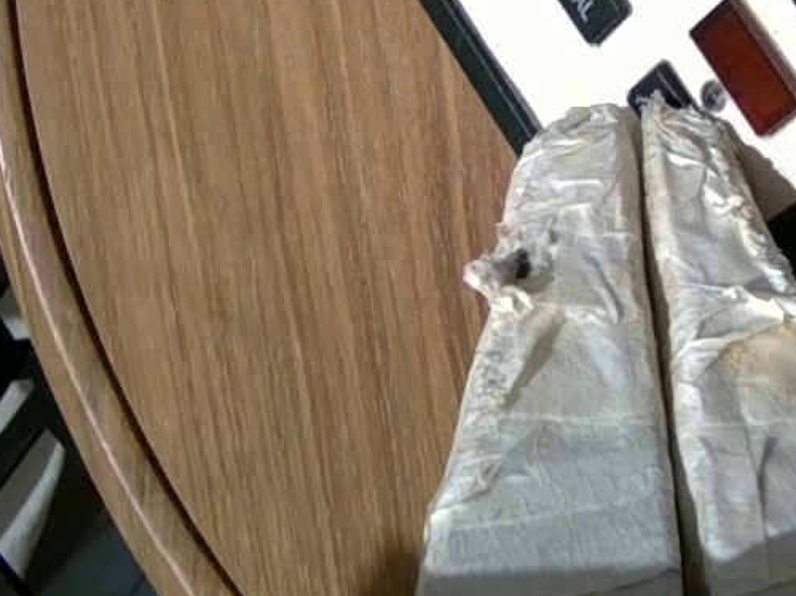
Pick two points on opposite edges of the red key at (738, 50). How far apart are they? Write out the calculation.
True size ≈ 1.5 cm
Edge pixels: (713, 12), (786, 122)
Size in pixels = sqrt((786 - 713)^2 + (122 - 12)^2) = 132 px
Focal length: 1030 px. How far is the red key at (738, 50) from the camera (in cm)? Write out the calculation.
Distance from the camera = focal length * true size / size in pixels = 1030 * 1.5 / 132 = 11.7 cm
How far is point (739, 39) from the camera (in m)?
0.113
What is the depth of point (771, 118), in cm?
11.3
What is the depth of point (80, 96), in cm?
25.0
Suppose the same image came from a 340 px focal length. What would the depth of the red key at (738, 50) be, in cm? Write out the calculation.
Distance from the camera = focal length * true size / size in pixels = 340 * 1.5 / 132 = 3.9 cm
